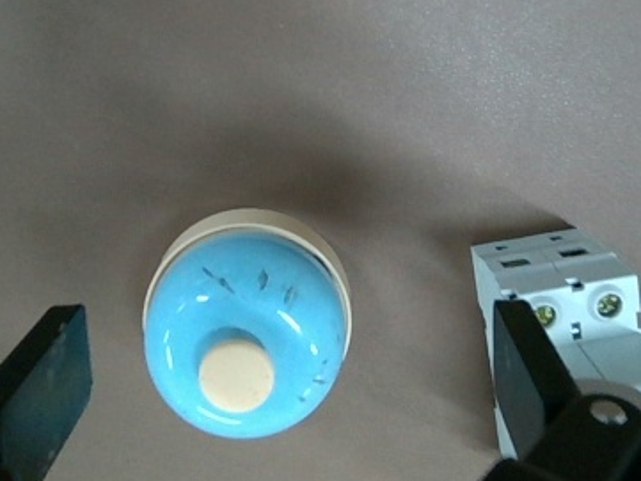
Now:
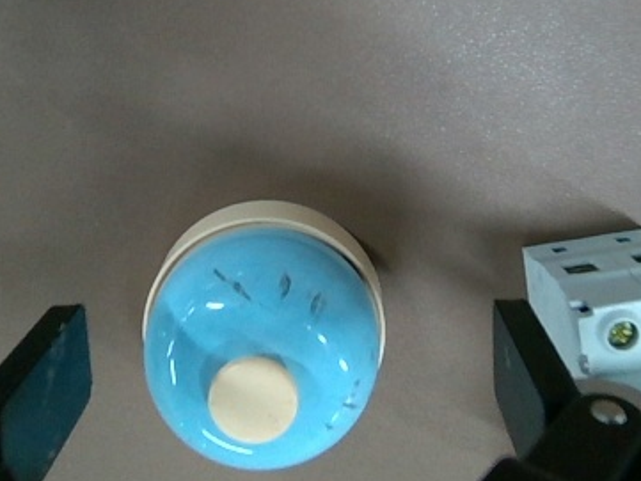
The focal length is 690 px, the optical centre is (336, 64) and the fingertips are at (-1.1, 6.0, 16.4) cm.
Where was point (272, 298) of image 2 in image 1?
[252, 291]
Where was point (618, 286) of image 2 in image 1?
[544, 277]
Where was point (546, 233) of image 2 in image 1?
[490, 233]
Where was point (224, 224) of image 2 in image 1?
[212, 229]
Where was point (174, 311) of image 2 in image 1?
[170, 304]
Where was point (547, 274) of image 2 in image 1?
[487, 268]
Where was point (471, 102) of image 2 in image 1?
[423, 121]
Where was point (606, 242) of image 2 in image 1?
[540, 240]
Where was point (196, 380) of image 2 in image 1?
[189, 362]
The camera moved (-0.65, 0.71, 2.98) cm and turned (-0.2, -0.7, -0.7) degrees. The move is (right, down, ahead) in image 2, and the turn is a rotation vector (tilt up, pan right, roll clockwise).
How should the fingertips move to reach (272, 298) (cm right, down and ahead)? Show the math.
In image 1: (252, 291)
Lens distortion: small
With the camera's turn undone = (252, 291) rotated by (0.2, 0.7, 0.7) degrees = (258, 287)
Parallax in x = 258 - 272 = -14 px
Pixels from centre = 258 - 336 = -78 px
Depth = (focal length * move right - pixels from centre * move ahead) / parallax = (690 * (-0.65) - (-78) * 2.98) / (-14) = (-448.5 - (-232.44)) / (-14) = -216.06 / (-14) = 15.4 cm
Right of the camera = (x - centre x) * depth / focal length = (272 - 336) * 15.4 / 690 = -1.4 cm
Down from the camera = (y - centre y) * depth / focal length = (298 - 64) * 15.4 / 690 = 5.2 cm
From the fingertips = (right, down, depth) - fingertips = (-1.4, 5.2, 15.4) - (-1.1, 6.0, 16.4) = (-0.3, -0.8, -1.0) cm
Is that point where the fingertips would close? yes
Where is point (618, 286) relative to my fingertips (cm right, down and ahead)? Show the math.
In image 1: (544, 277)
Lens distortion: small
With the camera's turn undone = (544, 277) rotated by (0.2, 0.7, 0.7) degrees = (550, 278)
Parallax in x = 550 - 618 = -68 px
Pixels from centre = 550 - 336 = 214 px
Depth = (focal length * move right - pixels from centre * move ahead) / parallax = (690 * (-0.65) - 214 * 2.98) / (-68) = (-448.5 - 637.72) / (-68) = -1086.22 / (-68) = 16.0 cm
Right of the camera = (x - centre x) * depth / focal length = (618 - 336) * 16.0 / 690 = 6.5 cm
Down from the camera = (y - centre y) * depth / focal length = (286 - 64) * 16.0 / 690 = 5.1 cm
From the fingertips = (right, down, depth) - fingertips = (6.5, 5.1, 16.0) - (-1.1, 6.0, 16.4) = (7.6, -0.9, -0.4) cm
Is that point where the fingertips would close? no
